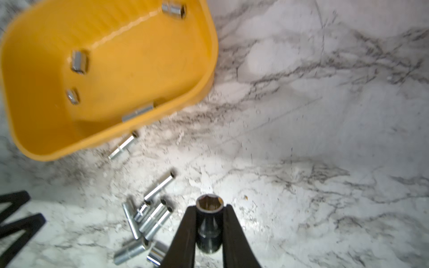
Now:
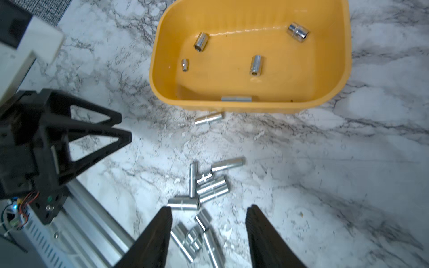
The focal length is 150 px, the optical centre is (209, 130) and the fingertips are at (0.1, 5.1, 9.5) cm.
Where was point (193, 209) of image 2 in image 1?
[142, 251]
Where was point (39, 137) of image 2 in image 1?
out of view
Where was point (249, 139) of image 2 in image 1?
[172, 147]
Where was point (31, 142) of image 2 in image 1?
out of view
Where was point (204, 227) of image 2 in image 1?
[159, 262]
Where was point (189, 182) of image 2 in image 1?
[129, 223]
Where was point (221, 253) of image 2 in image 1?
out of view
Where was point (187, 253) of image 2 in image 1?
out of view
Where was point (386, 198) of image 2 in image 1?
[308, 143]
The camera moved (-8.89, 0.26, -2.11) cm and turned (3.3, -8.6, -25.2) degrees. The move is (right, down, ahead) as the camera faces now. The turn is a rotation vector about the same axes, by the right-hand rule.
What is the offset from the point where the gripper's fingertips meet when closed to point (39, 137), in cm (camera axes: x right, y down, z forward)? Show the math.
Match in image 1: out of view, so can't triangulate
Estimated depth ≈ 14.2 cm
Right of the camera = (x - centre x) * depth / focal length = (39 - 209) * 14.2 / 150 = -16.1 cm
Down from the camera = (y - centre y) * depth / focal length = (137 - 130) * 14.2 / 150 = 0.7 cm
From the fingertips = (right, down, depth) - fingertips = (-16.1, 0.7, 14.2) - (0.1, 5.1, 9.5) = (-16.2, -4.4, 4.7) cm
Between the fingers? no
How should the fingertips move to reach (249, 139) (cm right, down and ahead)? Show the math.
Match in image 1: (172, 147)
Lens distortion: small
With the camera's turn undone = (172, 147) rotated by (-3.3, 8.6, 25.2) degrees = (189, 143)
Disparity in x = 189 - 249 = -60 px
Pixels from centre = 189 - 209 = -20 px
Depth = (focal length * move right - pixels from centre * move ahead) / disparity = (150 * (-8.89) - (-20) * (-2.11)) / (-60) = (-1333.5 - 42.2) / (-60) = -1375.7 / (-60) = 22.9 cm
Right of the camera = (x - centre x) * depth / focal length = (249 - 209) * 22.9 / 150 = 6.1 cm
Down from the camera = (y - centre y) * depth / focal length = (139 - 130) * 22.9 / 150 = 1.4 cm
From the fingertips = (right, down, depth) - fingertips = (6.1, 1.4, 22.9) - (0.1, 5.1, 9.5) = (6.0, -3.7, 13.4) cm
Between the fingers? no
